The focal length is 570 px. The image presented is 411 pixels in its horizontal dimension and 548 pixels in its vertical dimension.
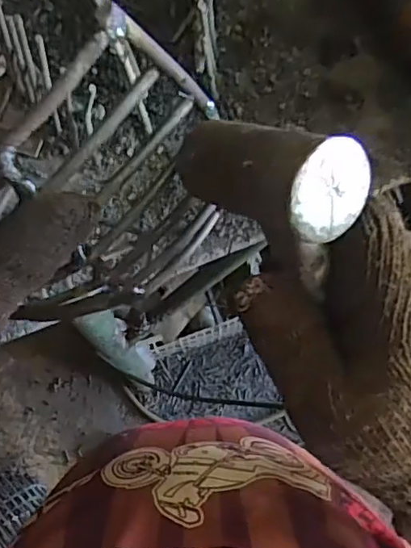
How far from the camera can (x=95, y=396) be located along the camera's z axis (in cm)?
130.7

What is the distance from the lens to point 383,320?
21.3 cm

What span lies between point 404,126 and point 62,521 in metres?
0.395

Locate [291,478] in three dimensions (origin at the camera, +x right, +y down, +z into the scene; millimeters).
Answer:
(49, 118, 319)

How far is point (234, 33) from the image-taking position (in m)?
0.528

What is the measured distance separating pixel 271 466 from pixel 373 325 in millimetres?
145

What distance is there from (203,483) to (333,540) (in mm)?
72

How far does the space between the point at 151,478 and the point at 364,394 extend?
0.144 meters

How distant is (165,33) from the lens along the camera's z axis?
52.2cm

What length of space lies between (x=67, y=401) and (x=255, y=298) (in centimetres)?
118.0

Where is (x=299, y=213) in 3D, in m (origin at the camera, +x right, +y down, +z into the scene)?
(0.027, -0.016, 0.182)

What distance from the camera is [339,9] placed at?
52.7 centimetres

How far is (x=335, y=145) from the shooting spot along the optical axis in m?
0.182

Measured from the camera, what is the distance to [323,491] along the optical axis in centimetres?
31.8

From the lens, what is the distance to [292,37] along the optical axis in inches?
20.66

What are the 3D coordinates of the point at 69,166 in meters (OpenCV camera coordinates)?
(-0.048, -0.035, 0.206)

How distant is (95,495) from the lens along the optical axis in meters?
0.297
